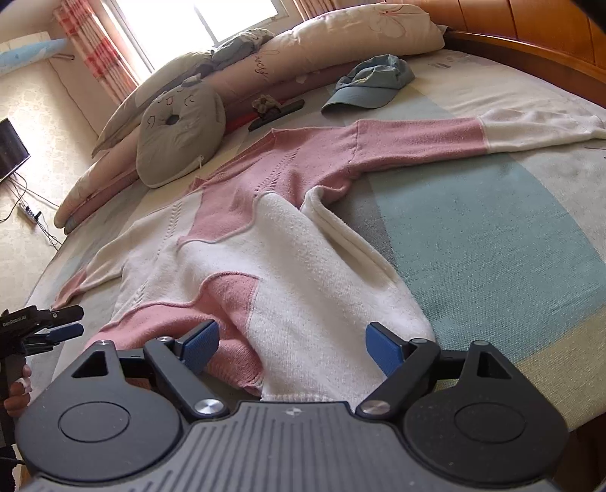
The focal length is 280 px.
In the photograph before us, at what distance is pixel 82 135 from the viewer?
1868mm

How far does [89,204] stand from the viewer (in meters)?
1.051

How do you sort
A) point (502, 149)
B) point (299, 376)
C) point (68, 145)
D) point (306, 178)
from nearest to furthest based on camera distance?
point (299, 376)
point (502, 149)
point (306, 178)
point (68, 145)

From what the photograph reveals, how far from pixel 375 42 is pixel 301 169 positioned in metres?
0.590

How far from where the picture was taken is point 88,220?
3.329 ft

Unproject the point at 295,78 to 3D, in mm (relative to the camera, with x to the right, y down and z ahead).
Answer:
(2, -550, 725)

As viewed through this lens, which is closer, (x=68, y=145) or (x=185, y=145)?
(x=185, y=145)

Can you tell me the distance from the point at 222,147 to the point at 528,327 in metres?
0.740

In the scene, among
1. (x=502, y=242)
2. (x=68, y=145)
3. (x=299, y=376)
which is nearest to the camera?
(x=299, y=376)

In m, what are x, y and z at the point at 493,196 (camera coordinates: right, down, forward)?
(0.184, -0.059, 0.209)

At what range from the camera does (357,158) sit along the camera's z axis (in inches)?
12.75

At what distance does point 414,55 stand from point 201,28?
2.178 meters

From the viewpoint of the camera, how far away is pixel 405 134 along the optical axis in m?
0.329

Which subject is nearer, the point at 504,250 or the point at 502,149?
the point at 504,250

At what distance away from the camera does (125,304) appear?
347mm

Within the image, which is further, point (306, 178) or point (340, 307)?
point (306, 178)

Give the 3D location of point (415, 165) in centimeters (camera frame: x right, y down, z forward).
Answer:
(13.7, -10.8, 28.8)

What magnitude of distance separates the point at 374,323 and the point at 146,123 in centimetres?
89.7

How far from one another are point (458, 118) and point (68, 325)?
549 millimetres

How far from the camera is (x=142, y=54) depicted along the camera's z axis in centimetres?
186.0

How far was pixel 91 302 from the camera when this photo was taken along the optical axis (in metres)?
0.435

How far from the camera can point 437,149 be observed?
27.3cm

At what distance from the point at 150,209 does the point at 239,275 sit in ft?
1.597
